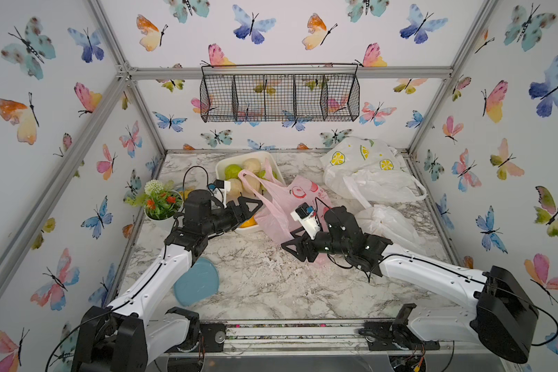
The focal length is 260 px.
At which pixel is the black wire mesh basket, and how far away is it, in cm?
(331, 92), 99.5 cm
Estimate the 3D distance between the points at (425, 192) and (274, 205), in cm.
69.8
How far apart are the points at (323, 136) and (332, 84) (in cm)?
29.1
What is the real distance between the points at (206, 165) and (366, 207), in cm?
70.7
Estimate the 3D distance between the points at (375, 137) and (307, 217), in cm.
70.4
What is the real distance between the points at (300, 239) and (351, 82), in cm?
61.5
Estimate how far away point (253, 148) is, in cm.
127.1
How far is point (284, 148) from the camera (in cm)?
127.7
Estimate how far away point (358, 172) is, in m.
1.012
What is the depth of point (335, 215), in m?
0.628
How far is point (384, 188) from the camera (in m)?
1.067
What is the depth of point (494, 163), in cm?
79.5
